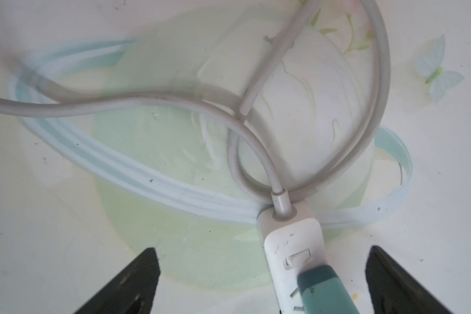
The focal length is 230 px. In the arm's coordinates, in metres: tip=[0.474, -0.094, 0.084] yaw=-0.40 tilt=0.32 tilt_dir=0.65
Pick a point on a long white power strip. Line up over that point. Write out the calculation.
Long white power strip: at (275, 245)
Spot straight below the gripper: (250, 192)
Offset right in the picture: about 0.014 m
Offset up in the picture: about -0.026 m
Picture right, in the arm's axes = (cos(yaw), sin(yaw)) = (cos(-0.40), sin(-0.40)) = (0.921, -0.389)
Picture up, in the arm's axes = (-sin(yaw), cos(yaw)) = (0.389, 0.921)
Move = offset right * picture right + offset up * picture up = 0.014 * (0.921, -0.389) + (-0.026) * (0.389, 0.921) = (0.003, -0.029) m
Goal = tip + move = (0.474, -0.094) + (0.003, -0.029) = (0.477, -0.123) m
Distance to move = sqrt(0.003^2 + (-0.029)^2) = 0.029 m
Lined up to begin with (within 0.02 m)? 0.029 >= 0.02, so no
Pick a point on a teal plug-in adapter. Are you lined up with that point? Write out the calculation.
Teal plug-in adapter: at (326, 304)
Spot straight below the gripper: (250, 192)
Offset right in the picture: about 0.040 m
Offset up in the picture: about -0.047 m
Picture right, in the arm's axes = (cos(yaw), sin(yaw)) = (cos(-0.40), sin(-0.40)) = (0.921, -0.389)
Picture up, in the arm's axes = (-sin(yaw), cos(yaw)) = (0.389, 0.921)
Move = offset right * picture right + offset up * picture up = 0.040 * (0.921, -0.389) + (-0.047) * (0.389, 0.921) = (0.019, -0.059) m
Goal = tip + move = (0.474, -0.094) + (0.019, -0.059) = (0.493, -0.153) m
Distance to move = sqrt(0.019^2 + (-0.059)^2) = 0.062 m
Lined up (within 0.02 m)? 0.062 >= 0.02, so no
